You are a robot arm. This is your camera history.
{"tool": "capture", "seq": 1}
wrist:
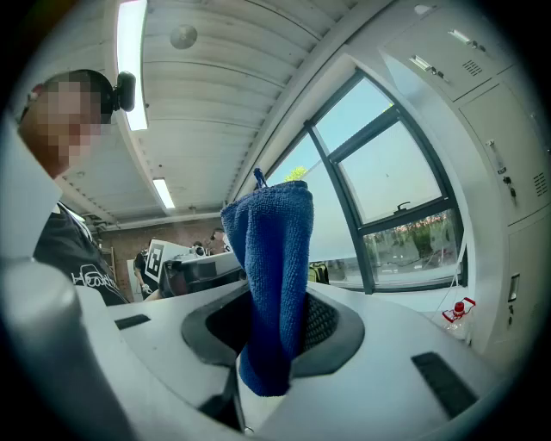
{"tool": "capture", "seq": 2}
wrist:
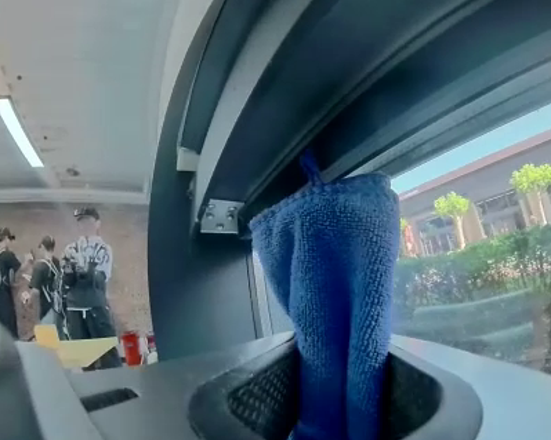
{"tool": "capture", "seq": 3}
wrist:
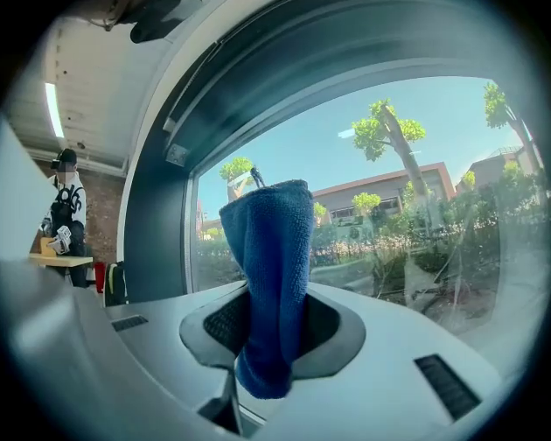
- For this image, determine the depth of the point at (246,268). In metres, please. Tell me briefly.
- I'd say 0.08m.
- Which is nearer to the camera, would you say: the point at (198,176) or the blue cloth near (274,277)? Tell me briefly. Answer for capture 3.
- Pretty sure it's the blue cloth near (274,277).
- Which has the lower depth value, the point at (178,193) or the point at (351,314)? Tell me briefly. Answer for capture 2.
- The point at (351,314) is in front.
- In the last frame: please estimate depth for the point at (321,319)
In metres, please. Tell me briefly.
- 0.07m.
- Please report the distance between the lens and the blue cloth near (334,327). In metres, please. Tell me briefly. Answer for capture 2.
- The camera is 0.07m from the blue cloth near (334,327).
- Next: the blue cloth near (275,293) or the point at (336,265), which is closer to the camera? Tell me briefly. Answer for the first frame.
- The blue cloth near (275,293), it seems.
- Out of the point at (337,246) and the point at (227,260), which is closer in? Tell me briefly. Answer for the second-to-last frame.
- The point at (337,246) is closer.
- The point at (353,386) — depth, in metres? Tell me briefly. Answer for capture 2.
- Somewhere near 0.06m.
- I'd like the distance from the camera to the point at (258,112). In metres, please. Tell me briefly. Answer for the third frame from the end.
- About 1.50m.
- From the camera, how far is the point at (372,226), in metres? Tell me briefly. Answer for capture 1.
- The depth is 1.08m.
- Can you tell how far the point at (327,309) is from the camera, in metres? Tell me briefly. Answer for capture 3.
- Estimated at 0.06m.
